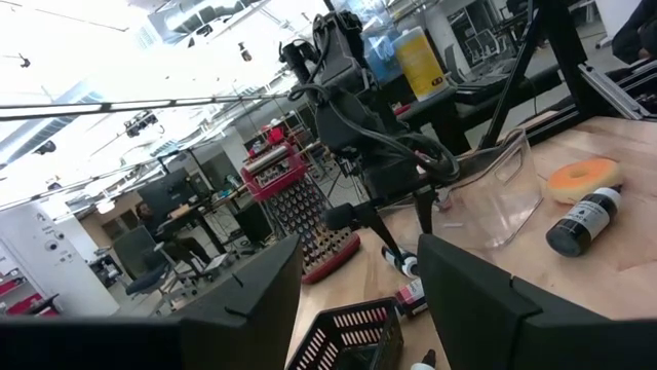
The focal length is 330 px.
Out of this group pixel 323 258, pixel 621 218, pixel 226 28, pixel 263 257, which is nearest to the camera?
pixel 263 257

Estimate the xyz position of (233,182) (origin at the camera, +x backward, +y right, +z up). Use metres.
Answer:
(-4.973, -1.461, 0.080)

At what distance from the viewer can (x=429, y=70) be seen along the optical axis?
3.800ft

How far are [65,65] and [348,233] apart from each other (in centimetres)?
434.4

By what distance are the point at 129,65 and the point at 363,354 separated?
4.849m

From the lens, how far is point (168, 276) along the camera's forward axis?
3736 millimetres

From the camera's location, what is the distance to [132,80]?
4.220 m

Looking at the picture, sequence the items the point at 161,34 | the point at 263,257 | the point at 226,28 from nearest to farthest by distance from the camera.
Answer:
the point at 263,257
the point at 161,34
the point at 226,28

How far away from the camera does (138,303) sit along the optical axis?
4.075 metres

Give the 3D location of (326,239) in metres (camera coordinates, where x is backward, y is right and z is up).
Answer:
(-0.648, -0.008, -0.101)

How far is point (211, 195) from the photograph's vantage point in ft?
15.144

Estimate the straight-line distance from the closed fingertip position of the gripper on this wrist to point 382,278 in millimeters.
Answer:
440

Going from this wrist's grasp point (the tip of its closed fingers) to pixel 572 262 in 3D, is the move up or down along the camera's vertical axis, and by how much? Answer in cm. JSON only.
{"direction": "down", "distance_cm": 5.9}

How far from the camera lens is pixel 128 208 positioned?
4.649 meters

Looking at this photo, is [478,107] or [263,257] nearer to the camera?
[263,257]

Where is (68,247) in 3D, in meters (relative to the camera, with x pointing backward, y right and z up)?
(-4.138, -3.310, -0.747)

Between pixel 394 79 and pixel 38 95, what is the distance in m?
4.276

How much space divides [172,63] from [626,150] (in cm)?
501.8

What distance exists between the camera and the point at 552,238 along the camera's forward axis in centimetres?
36.4

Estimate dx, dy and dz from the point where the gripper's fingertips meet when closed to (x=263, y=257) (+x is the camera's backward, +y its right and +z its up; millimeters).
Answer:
(24, -28, 1)

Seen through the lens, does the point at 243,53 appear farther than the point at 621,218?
Yes

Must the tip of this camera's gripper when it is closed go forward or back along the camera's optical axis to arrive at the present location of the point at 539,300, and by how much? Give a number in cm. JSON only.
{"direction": "back", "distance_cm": 4.6}

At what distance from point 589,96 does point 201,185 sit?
4.771 m

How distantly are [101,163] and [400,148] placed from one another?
5318mm

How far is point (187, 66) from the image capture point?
455.7 centimetres

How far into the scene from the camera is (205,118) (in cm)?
485.3

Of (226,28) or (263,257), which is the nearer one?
(263,257)
